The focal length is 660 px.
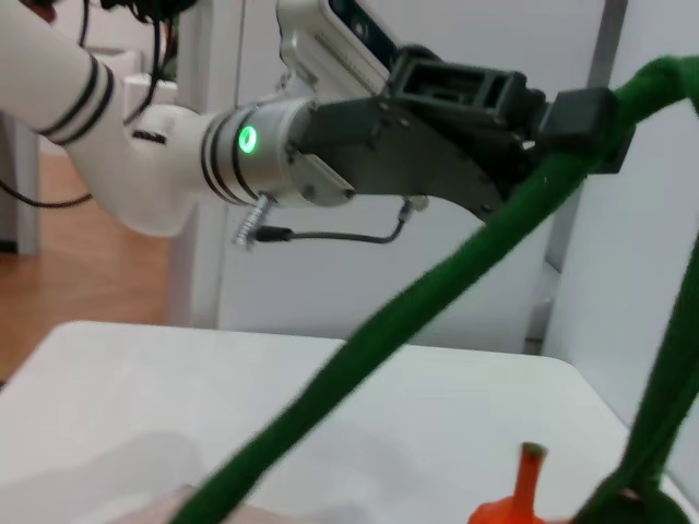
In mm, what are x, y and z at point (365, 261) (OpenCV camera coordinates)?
(10, -2, 765)

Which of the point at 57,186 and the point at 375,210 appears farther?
the point at 57,186

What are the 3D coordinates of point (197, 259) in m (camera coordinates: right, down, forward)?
(-0.179, -0.005, 0.744)

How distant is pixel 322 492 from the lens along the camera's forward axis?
49.8 centimetres

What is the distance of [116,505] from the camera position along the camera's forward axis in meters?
0.457

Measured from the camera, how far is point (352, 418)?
60.1cm

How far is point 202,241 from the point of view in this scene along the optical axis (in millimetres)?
738

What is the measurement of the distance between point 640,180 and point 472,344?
277mm

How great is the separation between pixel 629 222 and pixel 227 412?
45.1cm

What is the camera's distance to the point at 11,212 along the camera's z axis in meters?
2.606

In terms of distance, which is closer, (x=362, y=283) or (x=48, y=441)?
(x=48, y=441)

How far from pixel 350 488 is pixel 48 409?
259mm

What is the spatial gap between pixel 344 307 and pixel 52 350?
12.24 inches

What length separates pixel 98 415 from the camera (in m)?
0.556

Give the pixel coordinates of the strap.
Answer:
(438,295)

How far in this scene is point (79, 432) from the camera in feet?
1.734

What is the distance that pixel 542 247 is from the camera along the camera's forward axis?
799 mm
